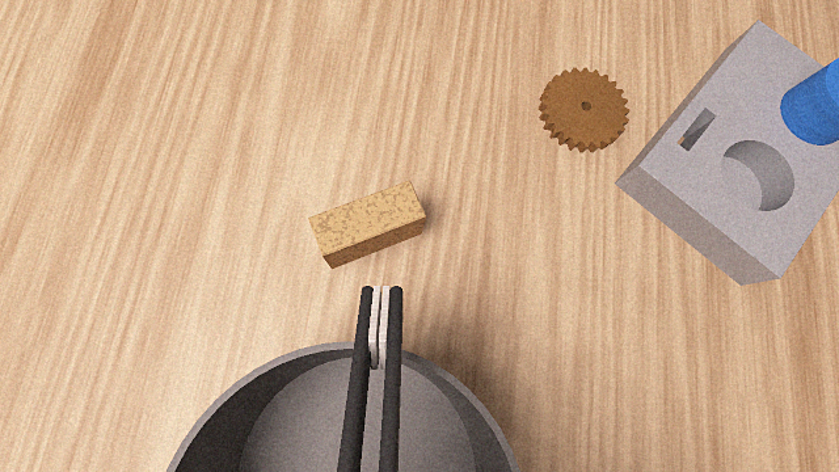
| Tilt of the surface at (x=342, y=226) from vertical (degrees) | 90 |
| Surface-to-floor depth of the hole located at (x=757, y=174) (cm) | 2.1 |
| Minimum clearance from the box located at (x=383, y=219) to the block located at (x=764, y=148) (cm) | 11.4 |
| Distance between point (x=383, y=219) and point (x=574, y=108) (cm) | 13.4 |
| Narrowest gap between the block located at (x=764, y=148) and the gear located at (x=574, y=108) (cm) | 1.5 |
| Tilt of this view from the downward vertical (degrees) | 15 |
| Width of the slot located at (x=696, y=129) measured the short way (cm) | 0.7 |
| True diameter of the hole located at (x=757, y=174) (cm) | 3.9 |
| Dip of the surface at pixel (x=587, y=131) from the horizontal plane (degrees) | 0 |
